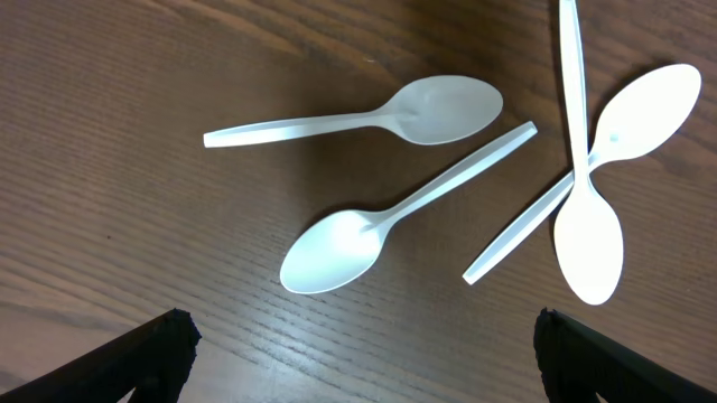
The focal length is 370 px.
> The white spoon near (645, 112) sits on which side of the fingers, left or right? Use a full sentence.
The lateral correction needed for the white spoon near (645, 112) is to the right.
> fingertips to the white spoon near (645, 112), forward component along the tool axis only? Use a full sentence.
Moving straight along its axis, the tool tip reaches the level of the white spoon near (645, 112) after 5.3 in.
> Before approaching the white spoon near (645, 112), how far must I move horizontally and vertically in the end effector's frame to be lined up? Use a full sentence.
To center the white spoon near (645, 112) on the tool axis, the gripper moves 6.3 in to the right and 1.1 in up.
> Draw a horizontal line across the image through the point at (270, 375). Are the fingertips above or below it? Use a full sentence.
In the image, the fingertips are above the point at (270, 375).
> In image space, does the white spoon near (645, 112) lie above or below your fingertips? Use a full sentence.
In the picture, the white spoon near (645, 112) is above the fingertips.
